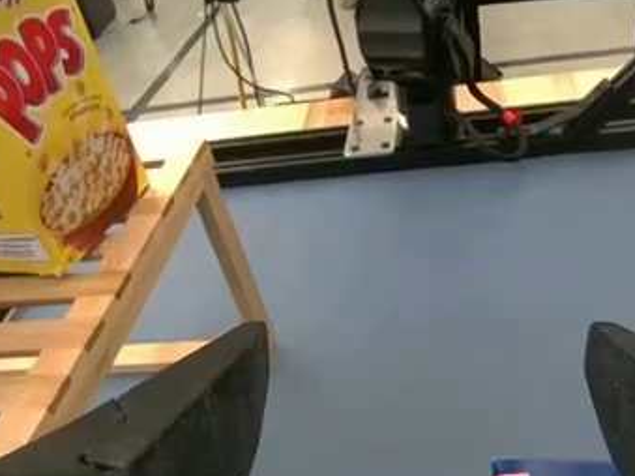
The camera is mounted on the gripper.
What distance separates the point at (x=405, y=246) from the point at (x=70, y=94) in centimetres? Roughly is fine. Say it as you would aloud.
thirty centimetres
Next, the distance between the point at (x=75, y=175) and the point at (x=559, y=467). (in centimetres) Roughly is fine. Say it as you would aloud.
twenty-one centimetres
What is the distance between the point at (x=100, y=452) and the point at (x=555, y=328), measured point to point in centimetres? Roughly is fine. Say it as you would aloud.
thirty-eight centimetres
The point at (x=184, y=49) is how far from the camera in centimetres? Roughly is fine. Say it as you would aloud.
three hundred fifty-two centimetres
What's the z-distance of the point at (x=405, y=246) from the camera in centimetres? Roughly is fine. Say it as you would aloud.
forty-nine centimetres
Work out how far the point at (x=75, y=175) is from the camera's viewpoint. (in centimetres) Roughly is fine. Say it as you would aloud.
twenty-six centimetres
How far into the scene is the point at (x=70, y=94), counting from the camera in centimetres? Roughly is fine. Say it as you would aloud.
twenty-six centimetres
